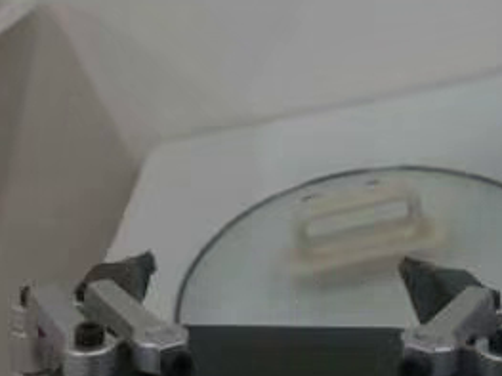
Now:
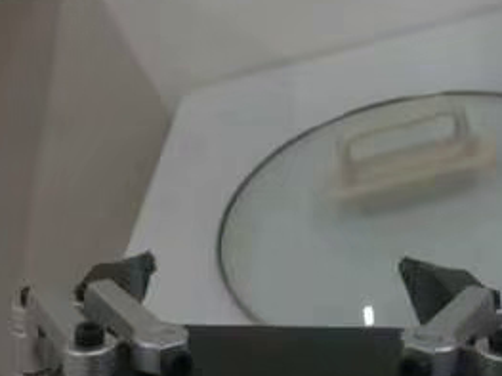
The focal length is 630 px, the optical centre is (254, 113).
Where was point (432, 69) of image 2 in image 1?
[392, 141]
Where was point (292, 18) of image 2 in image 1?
[260, 80]
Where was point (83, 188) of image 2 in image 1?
[43, 234]
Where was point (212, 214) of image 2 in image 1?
[172, 279]
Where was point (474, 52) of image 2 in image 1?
[432, 126]
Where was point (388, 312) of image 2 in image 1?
out of view
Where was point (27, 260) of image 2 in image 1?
out of view
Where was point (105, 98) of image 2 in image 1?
[72, 147]
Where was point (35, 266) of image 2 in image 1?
out of view
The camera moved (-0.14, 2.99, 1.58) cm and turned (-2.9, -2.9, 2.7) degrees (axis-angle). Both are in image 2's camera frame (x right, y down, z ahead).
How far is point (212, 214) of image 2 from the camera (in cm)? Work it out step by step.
Match in image 1: (172, 279)
Lens distortion: small
Without the rotation = (172, 279) rotated by (2.9, 2.9, -2.7) degrees = (212, 247)
Disparity in y = 247 - 214 = 33 px
Pixels from centre = 247 - 113 = 134 px
Depth = (focal length * move down - pixels from centre * move ahead) / disparity = (630 * 2.99 - 134 * 1.58) / 33 = (1883.7 - 211.72) / 33 = 1671.98 / 33 = 50.7 cm
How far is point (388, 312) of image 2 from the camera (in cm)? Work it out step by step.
Match in image 1: out of view, so can't triangulate
Depth ≈ 35.8 cm
